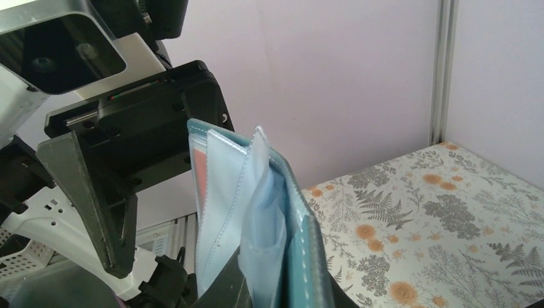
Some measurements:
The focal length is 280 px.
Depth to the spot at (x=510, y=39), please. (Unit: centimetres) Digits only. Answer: 54.2
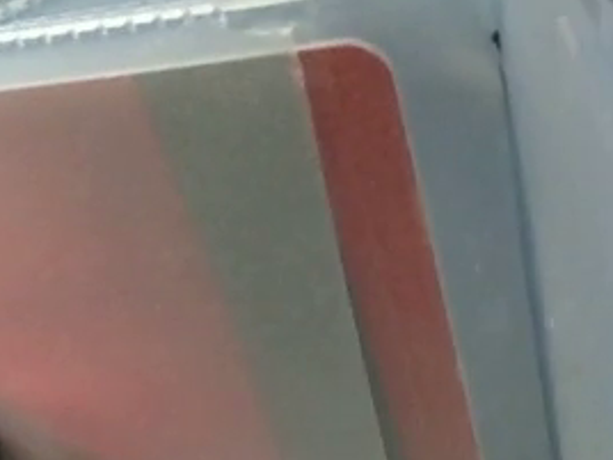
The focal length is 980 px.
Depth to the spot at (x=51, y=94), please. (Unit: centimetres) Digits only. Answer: 7.1
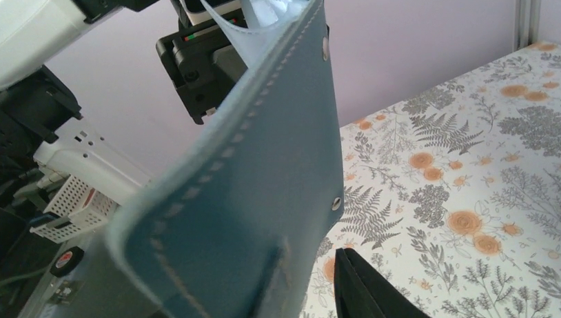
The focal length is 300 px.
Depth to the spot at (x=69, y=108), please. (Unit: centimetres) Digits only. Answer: 36.8
